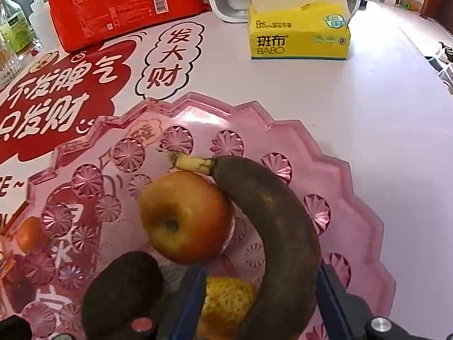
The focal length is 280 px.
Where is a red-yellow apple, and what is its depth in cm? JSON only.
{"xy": [184, 217], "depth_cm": 16.3}
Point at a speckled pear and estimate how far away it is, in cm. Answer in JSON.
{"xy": [225, 308], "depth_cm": 13.5}
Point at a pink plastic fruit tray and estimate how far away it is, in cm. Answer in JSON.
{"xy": [351, 204], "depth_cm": 16.6}
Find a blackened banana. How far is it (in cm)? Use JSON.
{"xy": [277, 240], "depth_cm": 15.3}
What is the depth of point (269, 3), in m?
0.304
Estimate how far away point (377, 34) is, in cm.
38.5
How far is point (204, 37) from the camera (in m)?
0.374
